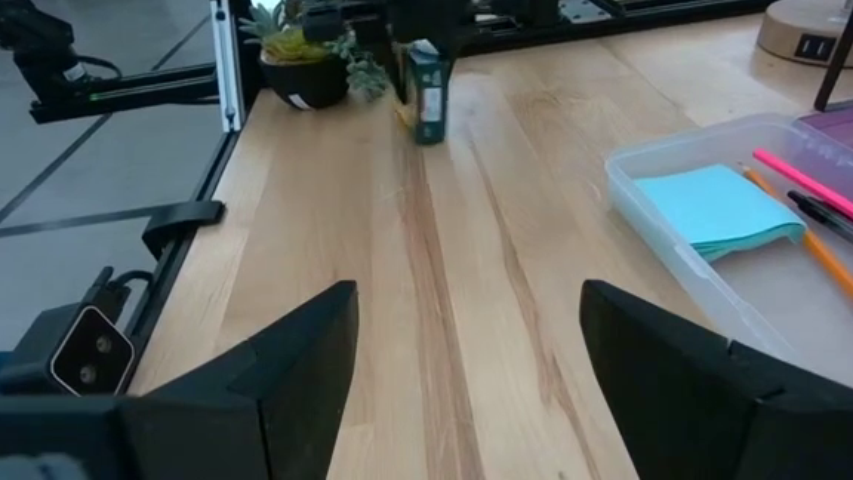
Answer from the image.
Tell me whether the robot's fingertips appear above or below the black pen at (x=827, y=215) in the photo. In the photo, the robot's fingertips are below the black pen at (x=827, y=215).
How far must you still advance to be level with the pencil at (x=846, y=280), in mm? 123 millimetres or so.
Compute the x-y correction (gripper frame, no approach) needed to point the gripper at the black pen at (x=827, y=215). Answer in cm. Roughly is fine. The gripper should go 23 centimetres to the right and 4 centimetres down.
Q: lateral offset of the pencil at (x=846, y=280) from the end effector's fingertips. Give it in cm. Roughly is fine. 21 centimetres to the right, approximately.
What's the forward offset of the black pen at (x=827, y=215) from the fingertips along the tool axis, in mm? Around 168 millimetres to go.
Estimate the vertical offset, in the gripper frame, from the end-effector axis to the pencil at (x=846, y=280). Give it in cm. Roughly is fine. The gripper's vertical error to the pencil at (x=846, y=280), expressed in its own frame, is 6 centimetres down.
